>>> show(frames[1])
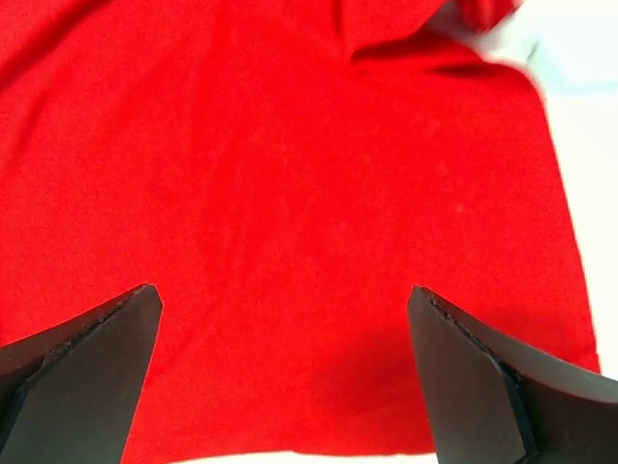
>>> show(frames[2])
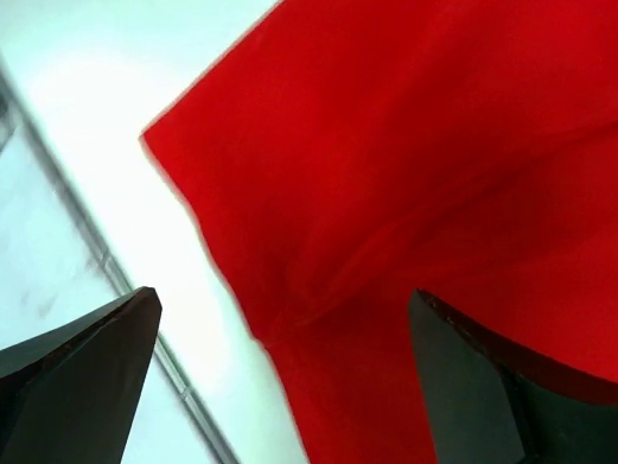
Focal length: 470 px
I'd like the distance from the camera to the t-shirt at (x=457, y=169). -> Approximately 18 cm.
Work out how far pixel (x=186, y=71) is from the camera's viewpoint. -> Pixel (x=186, y=71) sits about 22 cm away.
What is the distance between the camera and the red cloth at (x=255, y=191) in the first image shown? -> 30 cm.
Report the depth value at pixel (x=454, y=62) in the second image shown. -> Depth: 17 cm.
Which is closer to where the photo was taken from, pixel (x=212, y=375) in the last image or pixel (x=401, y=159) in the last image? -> Looks like pixel (x=401, y=159) in the last image.
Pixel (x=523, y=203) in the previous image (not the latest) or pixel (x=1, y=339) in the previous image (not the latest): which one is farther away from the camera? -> It's pixel (x=1, y=339) in the previous image (not the latest).
